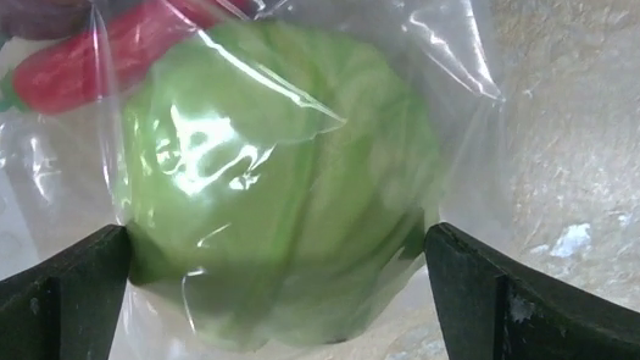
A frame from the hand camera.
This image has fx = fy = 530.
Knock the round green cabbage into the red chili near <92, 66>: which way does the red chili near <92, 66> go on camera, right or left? Left
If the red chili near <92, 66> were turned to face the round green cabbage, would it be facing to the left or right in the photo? Right
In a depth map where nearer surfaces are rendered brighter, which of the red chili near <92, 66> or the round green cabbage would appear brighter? The round green cabbage
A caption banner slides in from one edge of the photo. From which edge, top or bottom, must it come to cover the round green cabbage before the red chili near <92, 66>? Bottom
